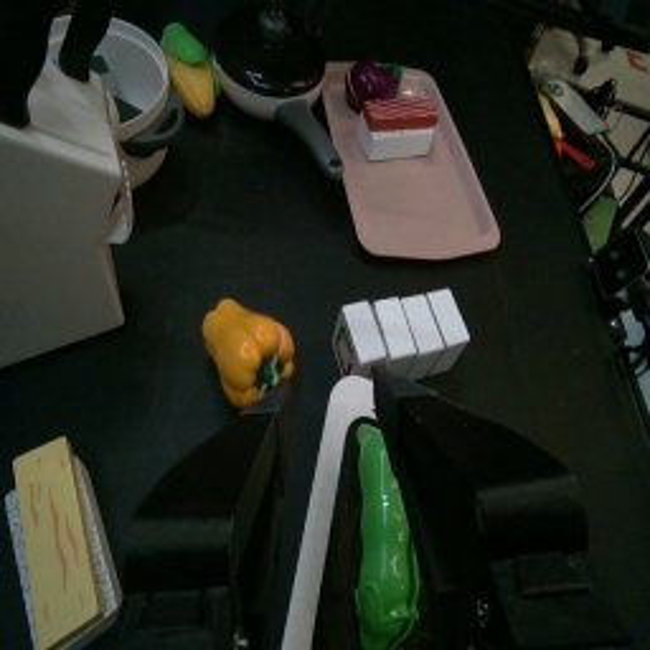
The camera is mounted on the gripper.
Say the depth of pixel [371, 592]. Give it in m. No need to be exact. 0.18 m
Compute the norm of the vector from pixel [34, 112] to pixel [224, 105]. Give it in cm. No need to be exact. 23 cm
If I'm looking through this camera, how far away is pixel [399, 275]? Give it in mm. 344 mm
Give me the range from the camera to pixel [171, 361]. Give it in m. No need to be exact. 0.27 m
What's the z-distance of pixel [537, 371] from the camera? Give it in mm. 327 mm
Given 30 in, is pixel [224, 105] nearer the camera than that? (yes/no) yes
